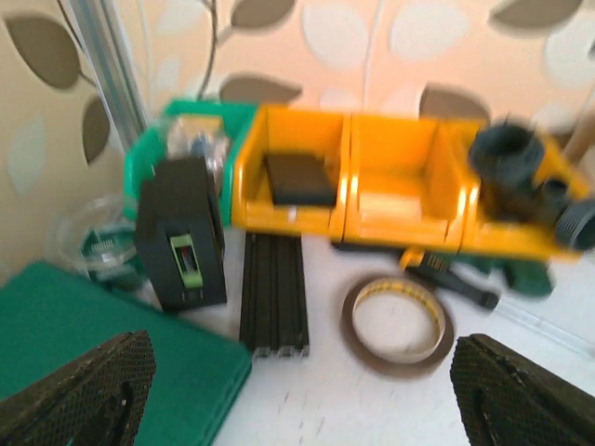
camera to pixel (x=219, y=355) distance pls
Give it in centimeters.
26.7 cm
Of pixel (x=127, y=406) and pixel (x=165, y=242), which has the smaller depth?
pixel (x=127, y=406)
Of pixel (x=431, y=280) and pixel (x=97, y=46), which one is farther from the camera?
pixel (x=97, y=46)
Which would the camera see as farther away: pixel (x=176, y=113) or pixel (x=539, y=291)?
pixel (x=176, y=113)
